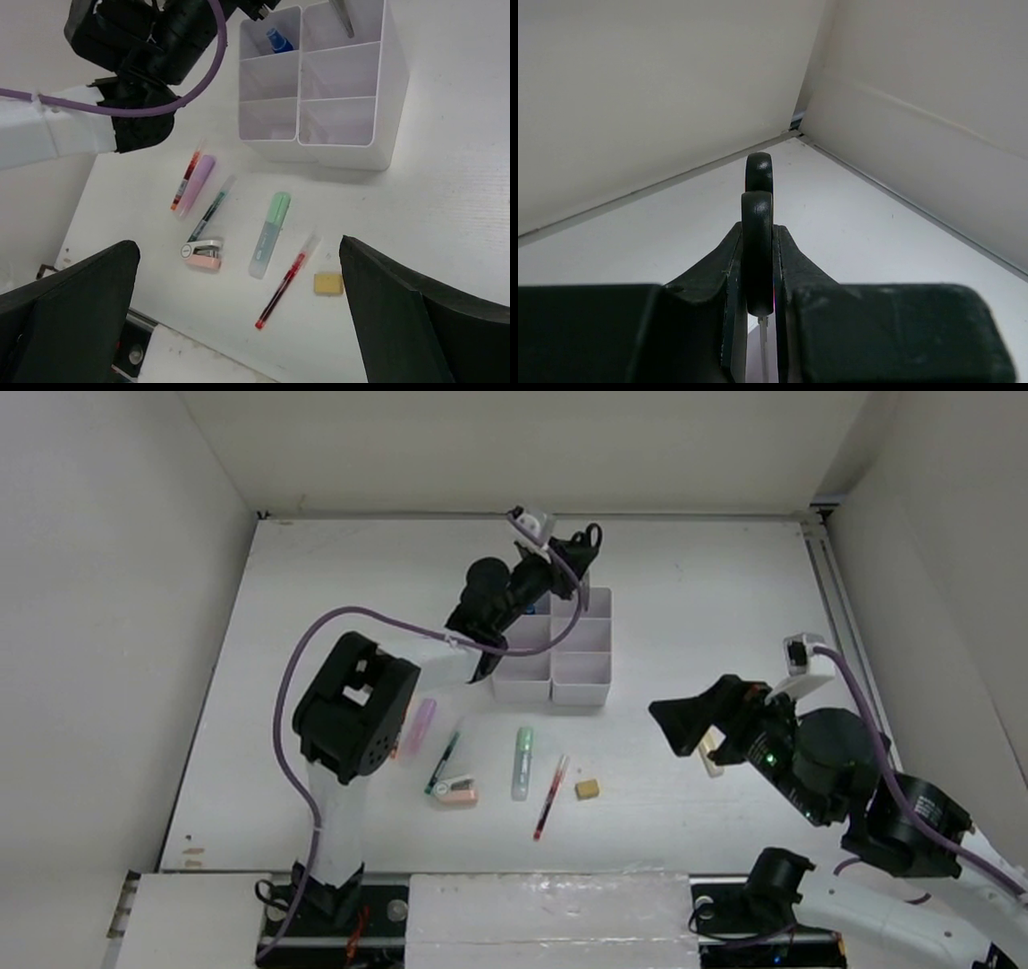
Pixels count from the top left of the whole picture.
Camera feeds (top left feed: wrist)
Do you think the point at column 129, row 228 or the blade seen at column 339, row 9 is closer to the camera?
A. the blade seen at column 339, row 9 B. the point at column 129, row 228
A
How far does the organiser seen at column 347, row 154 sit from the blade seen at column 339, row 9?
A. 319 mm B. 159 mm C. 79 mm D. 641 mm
B
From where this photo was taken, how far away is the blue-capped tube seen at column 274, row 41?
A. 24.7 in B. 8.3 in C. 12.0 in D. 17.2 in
D
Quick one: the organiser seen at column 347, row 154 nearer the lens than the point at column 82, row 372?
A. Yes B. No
B
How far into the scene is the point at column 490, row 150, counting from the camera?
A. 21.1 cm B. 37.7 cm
B
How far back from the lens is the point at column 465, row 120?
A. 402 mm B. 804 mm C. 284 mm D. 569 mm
A
